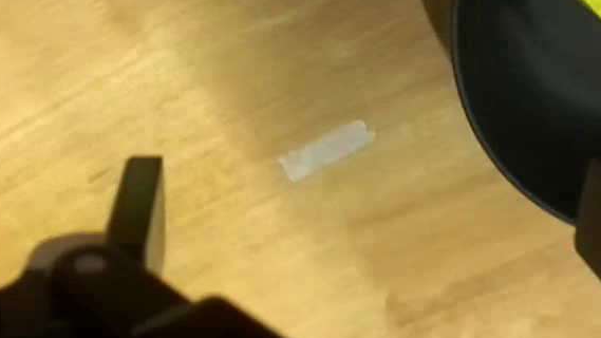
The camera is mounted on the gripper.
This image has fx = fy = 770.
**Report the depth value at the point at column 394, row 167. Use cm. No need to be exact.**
33 centimeters

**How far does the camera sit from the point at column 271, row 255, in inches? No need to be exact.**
14 inches

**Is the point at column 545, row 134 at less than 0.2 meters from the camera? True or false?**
false

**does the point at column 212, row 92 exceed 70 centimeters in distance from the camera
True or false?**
false

